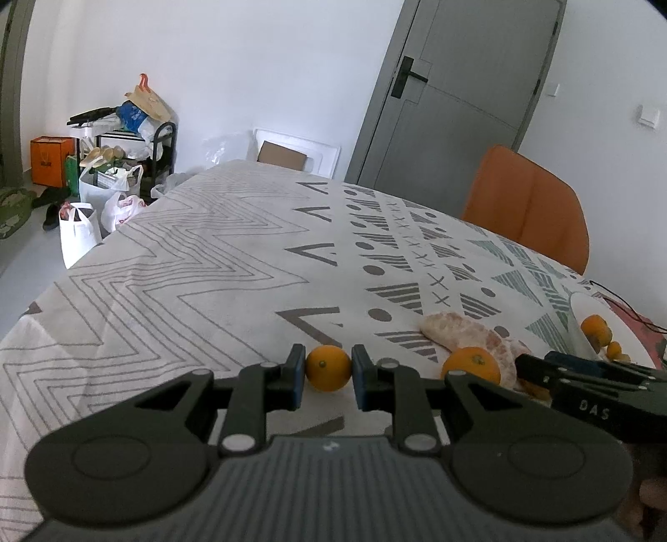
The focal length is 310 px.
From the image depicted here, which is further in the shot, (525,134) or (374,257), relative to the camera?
(525,134)

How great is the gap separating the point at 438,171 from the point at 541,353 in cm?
156.0

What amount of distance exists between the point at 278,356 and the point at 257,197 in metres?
0.223

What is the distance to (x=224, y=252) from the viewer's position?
0.236m

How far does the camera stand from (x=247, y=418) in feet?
0.225

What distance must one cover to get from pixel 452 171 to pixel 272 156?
1001mm

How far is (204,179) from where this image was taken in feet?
1.137

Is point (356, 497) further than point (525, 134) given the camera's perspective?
No

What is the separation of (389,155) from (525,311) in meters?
1.452

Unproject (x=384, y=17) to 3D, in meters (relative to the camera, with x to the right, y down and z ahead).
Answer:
(0.270, -1.317, 1.128)

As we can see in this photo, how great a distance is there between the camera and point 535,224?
73.6cm

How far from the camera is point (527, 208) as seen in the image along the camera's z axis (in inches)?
28.59

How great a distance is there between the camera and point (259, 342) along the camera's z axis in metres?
0.176

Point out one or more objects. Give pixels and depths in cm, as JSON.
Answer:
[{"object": "small orange", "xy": [328, 368], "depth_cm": 13.4}]

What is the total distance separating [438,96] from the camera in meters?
1.355

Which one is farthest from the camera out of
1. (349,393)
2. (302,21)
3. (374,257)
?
(302,21)

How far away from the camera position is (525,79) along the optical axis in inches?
48.16

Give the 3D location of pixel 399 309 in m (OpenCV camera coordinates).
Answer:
(0.054, 0.024, 0.242)
